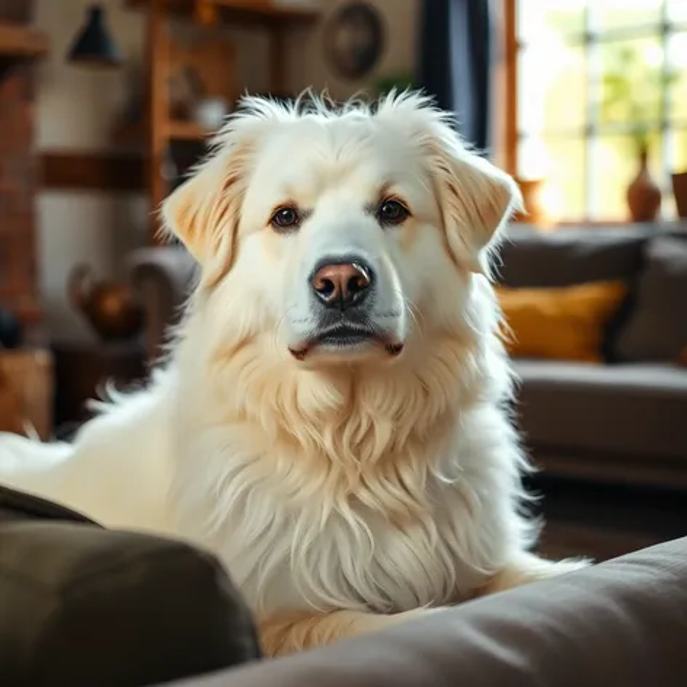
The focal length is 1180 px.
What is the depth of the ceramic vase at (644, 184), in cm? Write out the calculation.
Edge pixels: (643, 145), (643, 222)
True size ~ 31.4 cm
Size in the image = 222 - 145 = 77 px
Distance = focal length * true size / size in the image = 1180 * 31.4 / 77 = 481.2 cm
